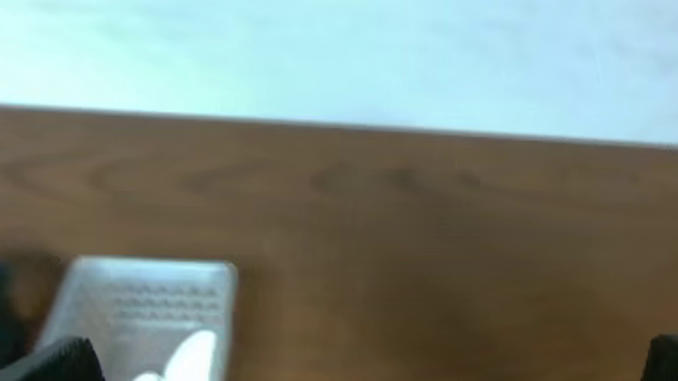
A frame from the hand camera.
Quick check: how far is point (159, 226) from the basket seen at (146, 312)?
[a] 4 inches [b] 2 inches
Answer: [a]
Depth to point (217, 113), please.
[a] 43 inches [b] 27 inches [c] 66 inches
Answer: [b]
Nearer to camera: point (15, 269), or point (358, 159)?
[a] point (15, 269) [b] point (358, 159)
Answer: [a]
